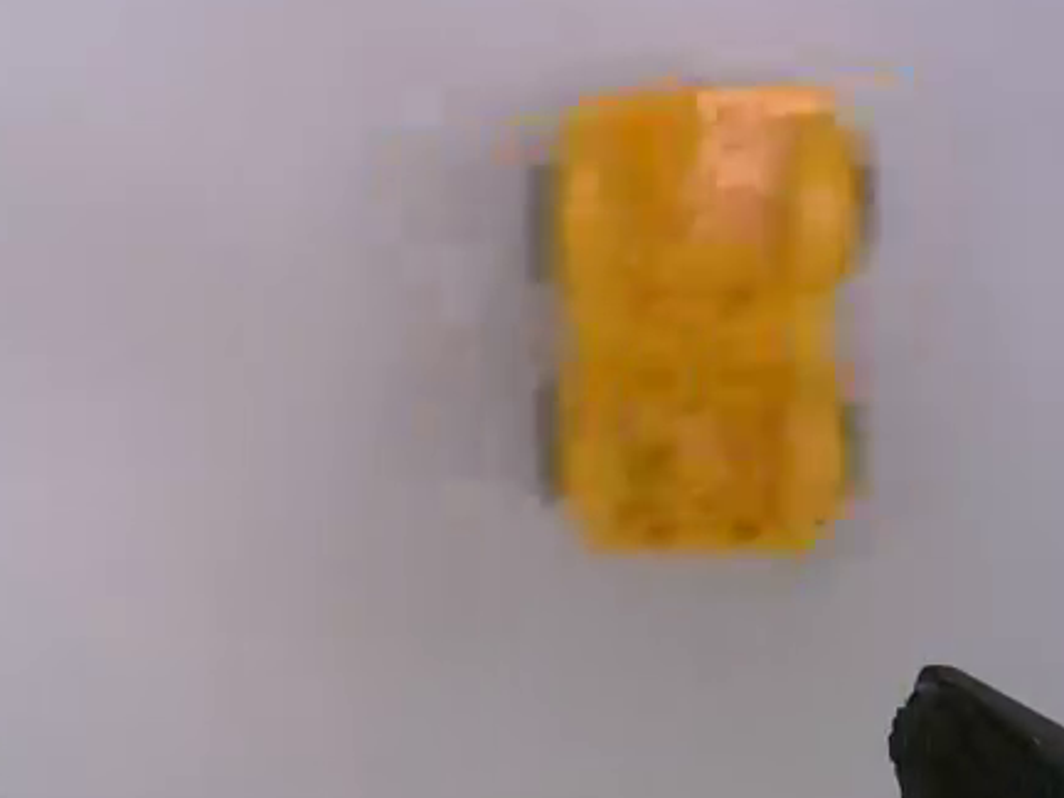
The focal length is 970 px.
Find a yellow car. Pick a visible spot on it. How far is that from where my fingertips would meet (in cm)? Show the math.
Where the fingertips would meet: at (427, 720), depth ≈ 9.5 cm
Yellow car: at (703, 318), depth ≈ 18.0 cm
Forward = object depth - fingertip depth = 18.0 - 9.5 = 8.5 cm
Right of the fingertips ≈ 5.2 cm
Down from the fingertips ≈ -4.4 cm
Straight-line distance = √(forward² + right² + down²) = √(8.5² + 5.2² + (-4.4)²) = 10.9 cm
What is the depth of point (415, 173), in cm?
20.6
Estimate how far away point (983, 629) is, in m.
0.209
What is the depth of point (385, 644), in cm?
23.5
